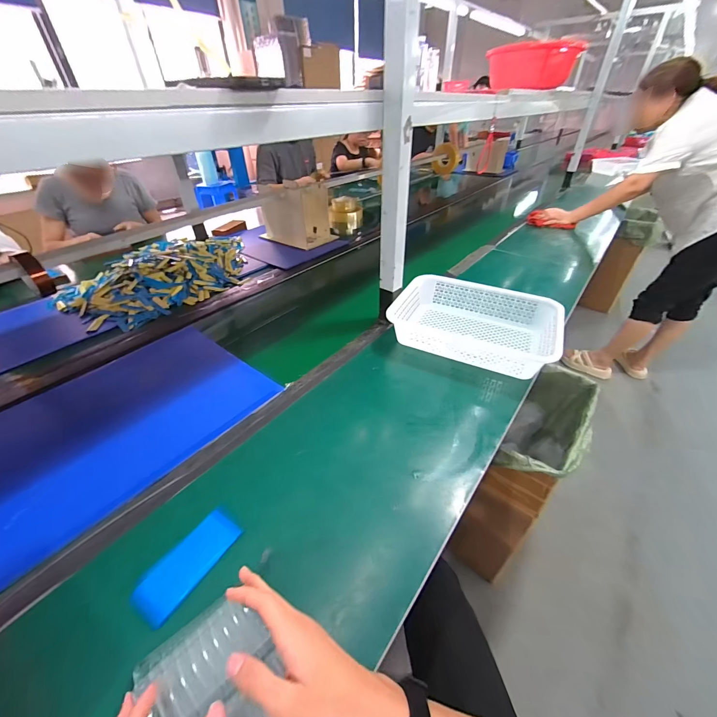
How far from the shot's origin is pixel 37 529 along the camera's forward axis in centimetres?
43.0

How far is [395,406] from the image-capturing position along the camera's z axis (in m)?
0.628

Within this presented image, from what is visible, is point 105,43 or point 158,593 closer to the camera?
point 158,593

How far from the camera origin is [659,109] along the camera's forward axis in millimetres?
1323

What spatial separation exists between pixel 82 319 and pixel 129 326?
0.532ft

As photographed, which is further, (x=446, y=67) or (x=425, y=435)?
(x=446, y=67)

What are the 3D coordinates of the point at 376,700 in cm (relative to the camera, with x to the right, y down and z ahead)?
(1.5, 30.0, 28.0)

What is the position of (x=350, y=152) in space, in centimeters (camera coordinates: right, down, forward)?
(-6.1, -158.7, 246.1)

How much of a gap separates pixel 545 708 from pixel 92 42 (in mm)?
2077

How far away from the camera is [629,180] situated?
130.6 centimetres

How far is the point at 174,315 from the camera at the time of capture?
902mm

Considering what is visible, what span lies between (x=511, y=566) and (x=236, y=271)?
4.486 feet

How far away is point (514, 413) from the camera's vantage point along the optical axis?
2.005 ft

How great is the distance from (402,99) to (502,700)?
96.9cm

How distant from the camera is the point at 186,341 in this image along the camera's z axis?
30.01 inches

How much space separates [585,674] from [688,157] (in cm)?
172.6

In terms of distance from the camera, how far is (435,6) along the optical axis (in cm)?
198.3

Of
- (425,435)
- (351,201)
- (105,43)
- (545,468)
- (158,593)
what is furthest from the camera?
(351,201)

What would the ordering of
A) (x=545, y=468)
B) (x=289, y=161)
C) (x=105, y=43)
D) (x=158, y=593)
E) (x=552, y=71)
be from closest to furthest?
(x=158, y=593) → (x=545, y=468) → (x=105, y=43) → (x=552, y=71) → (x=289, y=161)

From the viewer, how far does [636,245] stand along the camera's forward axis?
6.927ft

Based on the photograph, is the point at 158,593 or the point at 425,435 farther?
the point at 425,435

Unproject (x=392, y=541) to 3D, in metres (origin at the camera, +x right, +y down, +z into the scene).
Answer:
(0.047, 0.250, 0.438)

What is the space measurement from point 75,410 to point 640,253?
292.6 cm
